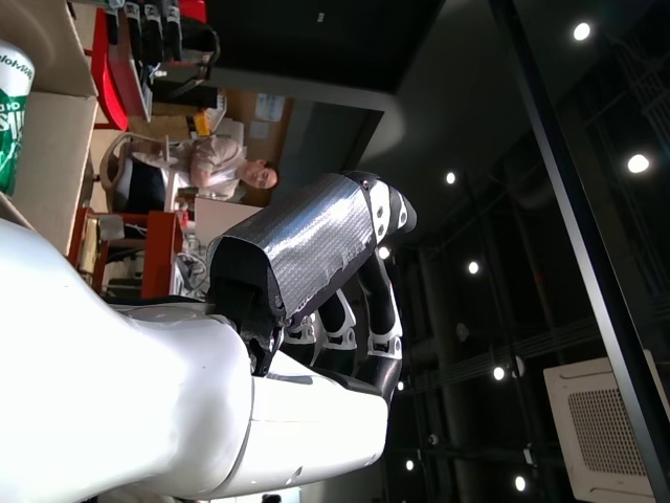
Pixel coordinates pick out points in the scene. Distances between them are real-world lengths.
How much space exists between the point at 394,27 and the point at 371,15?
205mm

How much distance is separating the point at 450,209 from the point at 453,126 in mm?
1491

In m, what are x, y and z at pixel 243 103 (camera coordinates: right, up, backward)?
(-0.927, 1.489, -4.058)

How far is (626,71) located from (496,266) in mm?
1982

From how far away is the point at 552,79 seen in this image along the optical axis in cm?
336.1

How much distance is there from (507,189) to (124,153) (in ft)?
11.466

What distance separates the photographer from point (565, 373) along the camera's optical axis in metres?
2.916

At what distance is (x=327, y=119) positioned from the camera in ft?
13.989

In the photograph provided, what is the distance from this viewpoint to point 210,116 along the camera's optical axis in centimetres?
366.8

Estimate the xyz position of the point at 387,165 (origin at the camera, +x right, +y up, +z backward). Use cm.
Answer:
(53.1, 96.0, -443.0)

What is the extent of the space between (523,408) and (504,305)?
3.183 feet

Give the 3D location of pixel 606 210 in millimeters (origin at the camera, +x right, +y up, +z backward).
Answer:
(2045, 343, -3134)

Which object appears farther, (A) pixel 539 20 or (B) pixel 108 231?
(A) pixel 539 20

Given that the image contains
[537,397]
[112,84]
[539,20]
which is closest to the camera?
[112,84]

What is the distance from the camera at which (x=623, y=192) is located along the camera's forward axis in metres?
3.014

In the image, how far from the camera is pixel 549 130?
704 millimetres

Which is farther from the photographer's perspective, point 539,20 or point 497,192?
point 497,192

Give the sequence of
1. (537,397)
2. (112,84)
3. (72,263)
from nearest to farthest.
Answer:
(72,263)
(112,84)
(537,397)

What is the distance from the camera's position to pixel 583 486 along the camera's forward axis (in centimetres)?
276.2

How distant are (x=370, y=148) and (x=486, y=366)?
2.549 meters

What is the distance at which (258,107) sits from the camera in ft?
13.476

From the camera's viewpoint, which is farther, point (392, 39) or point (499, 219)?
point (499, 219)

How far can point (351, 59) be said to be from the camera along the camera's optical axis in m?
3.348
